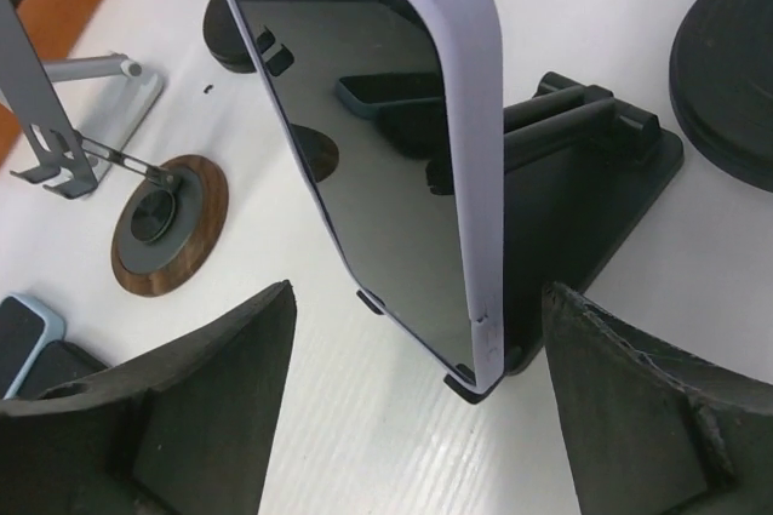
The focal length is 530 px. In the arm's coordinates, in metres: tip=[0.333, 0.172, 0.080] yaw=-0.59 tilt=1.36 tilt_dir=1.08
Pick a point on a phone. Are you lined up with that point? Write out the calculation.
Phone: at (396, 159)
Where the gripper would land if lowered vertically: (418, 293)
Gap right in the image ≈ 0.018 m, after correcting for the viewing angle (in raw pixels, the point is left of the landing spot)
Gap up in the image ≈ 0.011 m
Image right, in the arm's axes = (cos(yaw), sin(yaw)) = (cos(-0.59), sin(-0.59)) = (0.831, -0.556)
Image up, in the arm's axes = (-sin(yaw), cos(yaw)) = (0.556, 0.831)
Move = gap right × image right + gap up × image up = 0.018 × (0.831, -0.556) + 0.011 × (0.556, 0.831) = (0.021, -0.001) m
Target = tip + move = (0.333, 0.172) + (0.021, -0.001) = (0.354, 0.171) m
Distance to move = √(0.021² + (-0.001)²) = 0.021 m
Lined up (within 0.02 m)? 0.021 ≥ 0.02, so no
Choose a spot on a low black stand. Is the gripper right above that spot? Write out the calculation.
Low black stand: at (589, 184)
Where the gripper would land if lowered vertically: (418, 293)
Gap right in the image ≈ 0.046 m
Gap up in the image ≈ 0.059 m
Image right, in the arm's axes = (cos(yaw), sin(yaw)) = (cos(-0.59), sin(-0.59)) = (0.831, -0.556)
Image up, in the arm's axes = (-sin(yaw), cos(yaw)) = (0.556, 0.831)
Move = gap right × image right + gap up × image up = 0.046 × (0.831, -0.556) + 0.059 × (0.556, 0.831) = (0.071, 0.023) m
Target = tip + move = (0.333, 0.172) + (0.071, 0.023) = (0.404, 0.195) m
Distance to move = √(0.071² + 0.023²) = 0.075 m
Lined up (within 0.02 m)? 0.075 ≥ 0.02, so no
